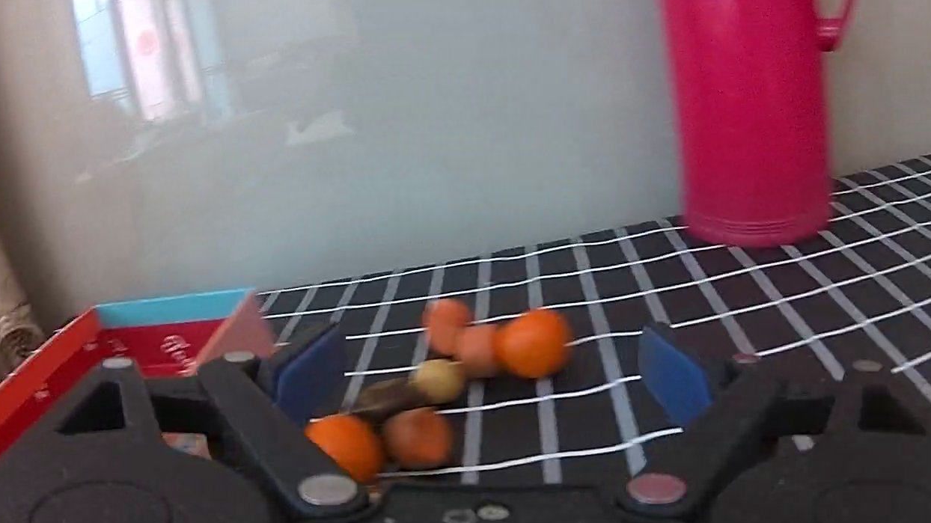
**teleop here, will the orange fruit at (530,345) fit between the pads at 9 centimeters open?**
Yes

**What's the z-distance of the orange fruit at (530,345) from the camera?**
29.4 centimeters

